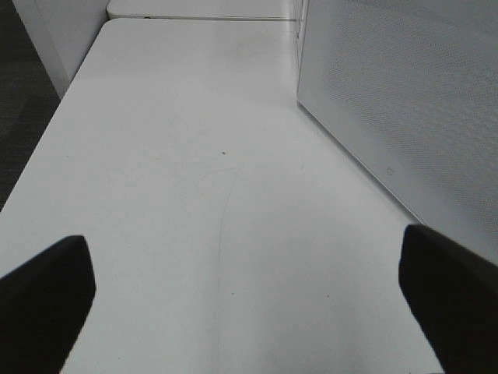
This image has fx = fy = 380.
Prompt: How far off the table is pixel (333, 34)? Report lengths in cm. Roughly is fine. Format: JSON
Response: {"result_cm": 14}

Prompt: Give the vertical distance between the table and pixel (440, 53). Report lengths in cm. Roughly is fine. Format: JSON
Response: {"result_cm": 18}

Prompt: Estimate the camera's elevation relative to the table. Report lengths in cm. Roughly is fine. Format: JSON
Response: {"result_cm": 36}

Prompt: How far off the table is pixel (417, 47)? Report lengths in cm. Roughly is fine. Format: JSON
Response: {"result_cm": 18}

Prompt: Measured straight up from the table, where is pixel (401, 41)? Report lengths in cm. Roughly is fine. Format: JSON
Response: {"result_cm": 17}

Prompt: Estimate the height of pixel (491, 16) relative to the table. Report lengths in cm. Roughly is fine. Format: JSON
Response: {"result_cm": 23}

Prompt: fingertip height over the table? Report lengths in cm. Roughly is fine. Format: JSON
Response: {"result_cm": 25}

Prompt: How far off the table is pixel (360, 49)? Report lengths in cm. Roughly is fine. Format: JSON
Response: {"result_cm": 14}

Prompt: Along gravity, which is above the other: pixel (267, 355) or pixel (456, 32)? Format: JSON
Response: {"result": "pixel (456, 32)"}

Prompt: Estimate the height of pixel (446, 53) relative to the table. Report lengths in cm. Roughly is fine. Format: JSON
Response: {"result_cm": 19}

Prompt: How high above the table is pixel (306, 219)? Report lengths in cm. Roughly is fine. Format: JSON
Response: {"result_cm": 0}

